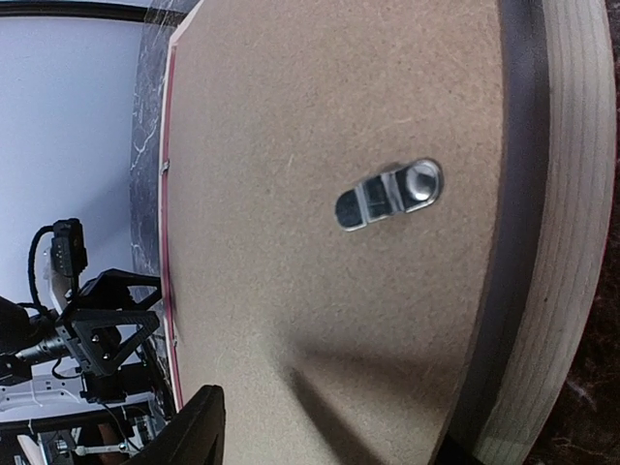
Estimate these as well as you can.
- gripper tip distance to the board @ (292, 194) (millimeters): 75
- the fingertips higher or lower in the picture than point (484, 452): higher
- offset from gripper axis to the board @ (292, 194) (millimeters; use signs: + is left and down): [4, -46]
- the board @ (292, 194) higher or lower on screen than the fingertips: higher
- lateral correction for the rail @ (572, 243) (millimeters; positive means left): -61
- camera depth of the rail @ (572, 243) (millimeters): 58
